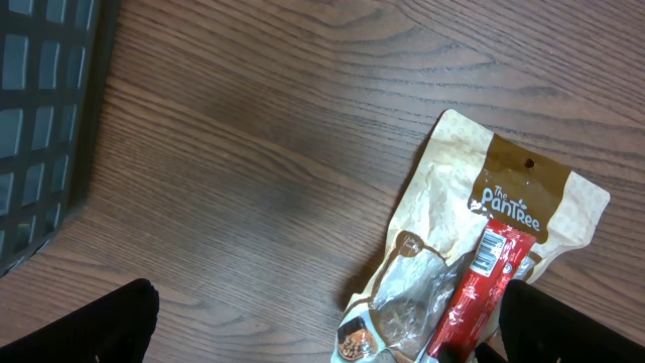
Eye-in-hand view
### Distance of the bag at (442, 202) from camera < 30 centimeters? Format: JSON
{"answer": true}

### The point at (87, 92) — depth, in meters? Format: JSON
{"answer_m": 0.230}

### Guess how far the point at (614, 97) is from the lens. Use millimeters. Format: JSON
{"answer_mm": 246}

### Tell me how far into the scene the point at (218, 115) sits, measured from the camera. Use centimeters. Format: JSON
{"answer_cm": 25.7}

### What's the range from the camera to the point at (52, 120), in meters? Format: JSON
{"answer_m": 0.198}

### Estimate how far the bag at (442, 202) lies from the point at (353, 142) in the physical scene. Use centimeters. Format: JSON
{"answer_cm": 8.2}

